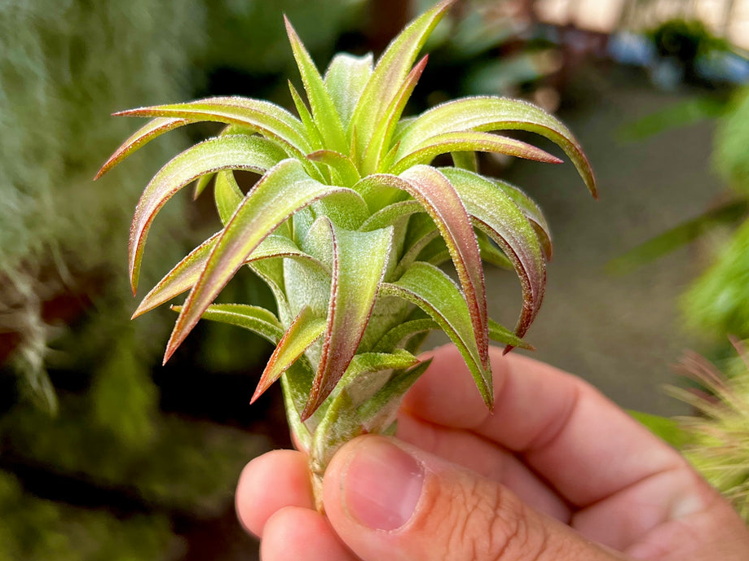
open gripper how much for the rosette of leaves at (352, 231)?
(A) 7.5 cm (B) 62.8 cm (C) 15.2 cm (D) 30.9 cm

(A) 7.5 cm

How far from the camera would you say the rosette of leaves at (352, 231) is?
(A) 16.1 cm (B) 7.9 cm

(A) 16.1 cm

